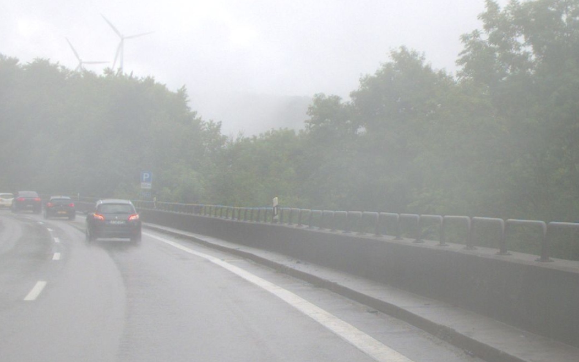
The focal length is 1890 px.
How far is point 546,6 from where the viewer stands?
6384 centimetres

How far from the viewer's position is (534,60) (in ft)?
203

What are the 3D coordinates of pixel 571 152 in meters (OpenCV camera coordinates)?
(10.06, -1.02, 67.70)

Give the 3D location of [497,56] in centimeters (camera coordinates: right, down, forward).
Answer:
(661, -392, 6014)

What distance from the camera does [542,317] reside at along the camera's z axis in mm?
19059

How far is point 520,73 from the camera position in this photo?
200ft

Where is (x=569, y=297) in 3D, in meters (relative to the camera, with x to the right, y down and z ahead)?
(2.70, 1.12, 18.23)

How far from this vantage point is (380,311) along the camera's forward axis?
25360 mm

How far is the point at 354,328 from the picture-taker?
72.8ft

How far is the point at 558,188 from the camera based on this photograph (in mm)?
60097

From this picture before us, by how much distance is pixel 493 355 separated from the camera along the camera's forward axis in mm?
17880

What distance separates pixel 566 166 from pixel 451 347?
55321mm

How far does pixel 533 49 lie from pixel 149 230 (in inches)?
562

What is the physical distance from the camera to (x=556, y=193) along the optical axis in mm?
60073
